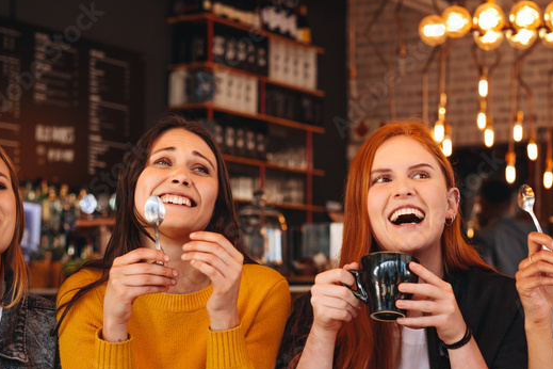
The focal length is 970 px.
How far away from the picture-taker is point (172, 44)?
666 centimetres

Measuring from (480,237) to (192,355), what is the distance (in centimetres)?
284

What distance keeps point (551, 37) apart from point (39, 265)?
2700 millimetres

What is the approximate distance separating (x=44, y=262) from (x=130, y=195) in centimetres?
270

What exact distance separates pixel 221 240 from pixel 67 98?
166 inches

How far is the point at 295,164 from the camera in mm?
7576

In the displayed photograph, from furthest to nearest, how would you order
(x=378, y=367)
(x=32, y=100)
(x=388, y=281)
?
(x=32, y=100) → (x=378, y=367) → (x=388, y=281)

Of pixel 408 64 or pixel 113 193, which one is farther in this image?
pixel 408 64

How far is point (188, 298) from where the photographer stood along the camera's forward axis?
203 cm

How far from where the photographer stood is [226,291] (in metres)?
1.75

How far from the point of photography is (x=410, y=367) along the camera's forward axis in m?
1.91

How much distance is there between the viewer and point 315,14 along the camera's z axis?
8111 millimetres

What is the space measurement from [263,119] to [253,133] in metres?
0.17

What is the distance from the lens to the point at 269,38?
7.16 meters

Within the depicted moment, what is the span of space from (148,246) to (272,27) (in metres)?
5.17

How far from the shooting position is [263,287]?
2029mm

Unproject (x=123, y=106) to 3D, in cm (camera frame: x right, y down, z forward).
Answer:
(-96, -49, 621)

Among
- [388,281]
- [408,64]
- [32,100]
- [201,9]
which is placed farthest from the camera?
[408,64]

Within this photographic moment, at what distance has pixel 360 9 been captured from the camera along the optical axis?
8.89 m

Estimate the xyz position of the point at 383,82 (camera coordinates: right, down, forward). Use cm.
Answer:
(97, -92, 889)

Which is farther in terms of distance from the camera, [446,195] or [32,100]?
[32,100]

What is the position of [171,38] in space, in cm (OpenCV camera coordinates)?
(-71, -97, 666)

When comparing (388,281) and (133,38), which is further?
(133,38)
